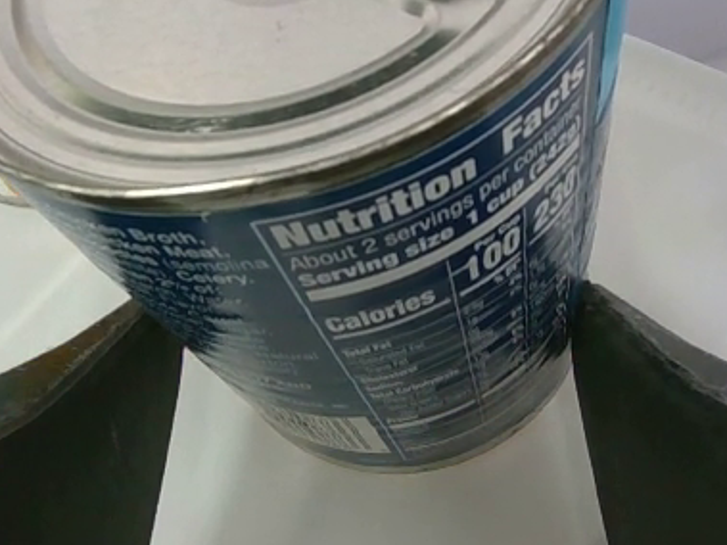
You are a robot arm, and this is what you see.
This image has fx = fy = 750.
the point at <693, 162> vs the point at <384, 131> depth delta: 10.8 centimetres
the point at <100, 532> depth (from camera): 10.6 centimetres
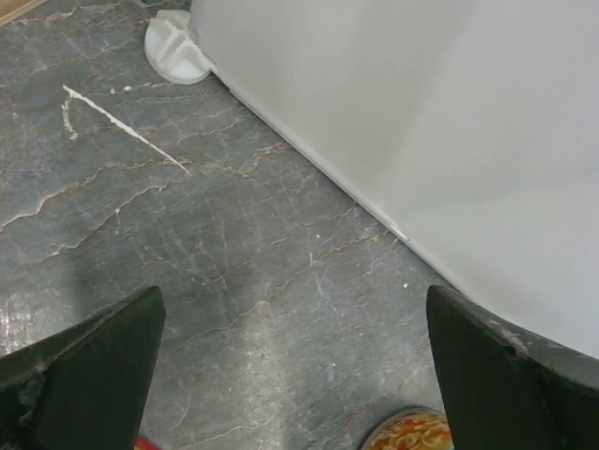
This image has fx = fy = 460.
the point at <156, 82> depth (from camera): 22.8 centimetres
